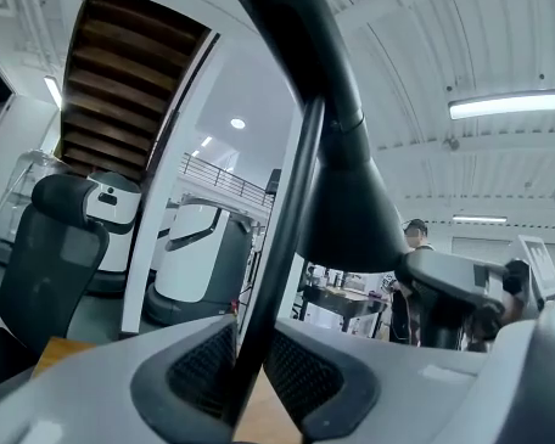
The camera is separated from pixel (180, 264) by 1.21 meters.
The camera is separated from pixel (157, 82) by 1.37 meters.
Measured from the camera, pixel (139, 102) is 1.45 meters away.
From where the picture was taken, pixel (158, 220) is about 0.93 meters away.
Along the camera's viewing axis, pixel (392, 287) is 1.37 meters out.
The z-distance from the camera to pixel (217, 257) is 1.34 meters.
